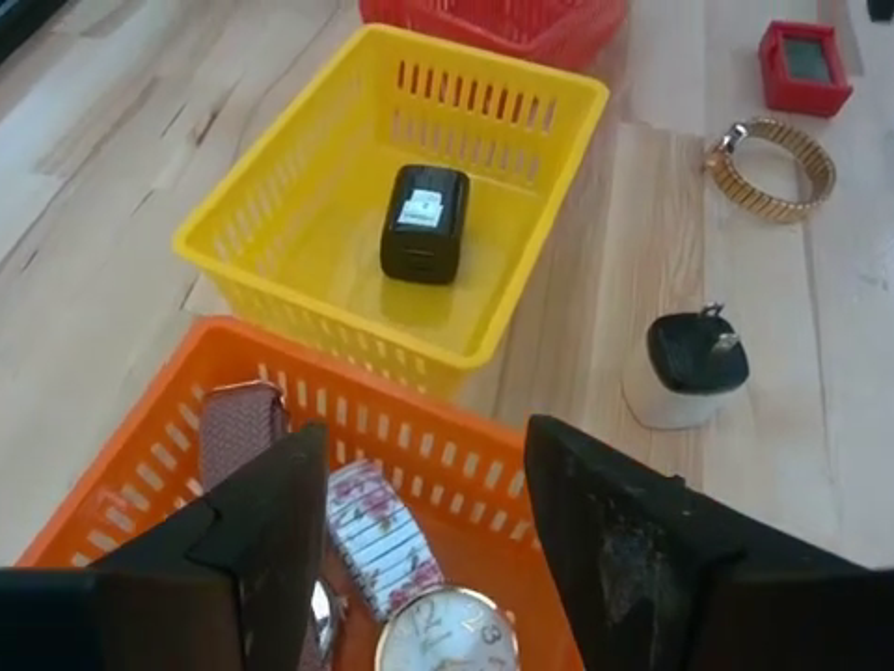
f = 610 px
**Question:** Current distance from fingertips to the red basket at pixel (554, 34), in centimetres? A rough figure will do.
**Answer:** 24

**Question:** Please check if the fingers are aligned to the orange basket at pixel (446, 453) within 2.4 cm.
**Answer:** No.

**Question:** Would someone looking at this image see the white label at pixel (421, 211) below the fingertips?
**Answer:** No.

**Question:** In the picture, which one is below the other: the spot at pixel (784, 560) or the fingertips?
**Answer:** The spot at pixel (784, 560).

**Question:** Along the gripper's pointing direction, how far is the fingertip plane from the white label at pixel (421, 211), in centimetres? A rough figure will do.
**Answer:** 15

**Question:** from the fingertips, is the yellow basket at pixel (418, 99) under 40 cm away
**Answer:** Yes.

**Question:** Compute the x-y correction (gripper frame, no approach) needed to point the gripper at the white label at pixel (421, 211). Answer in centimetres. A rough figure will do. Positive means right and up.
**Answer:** 1, 2

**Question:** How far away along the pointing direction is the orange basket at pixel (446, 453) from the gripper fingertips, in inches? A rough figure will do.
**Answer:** 2

